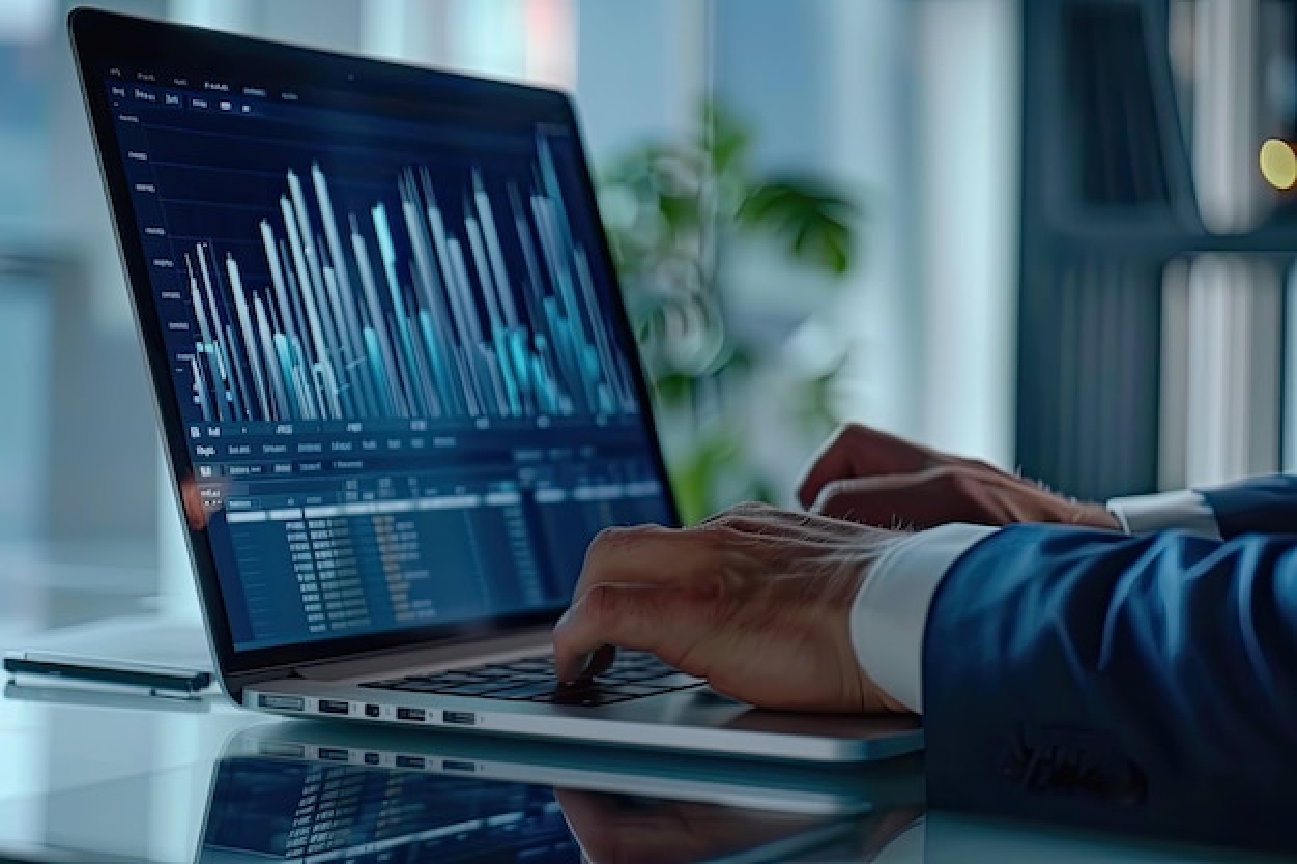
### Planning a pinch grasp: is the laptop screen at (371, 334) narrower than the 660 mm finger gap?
Yes

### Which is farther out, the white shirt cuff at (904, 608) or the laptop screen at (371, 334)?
The laptop screen

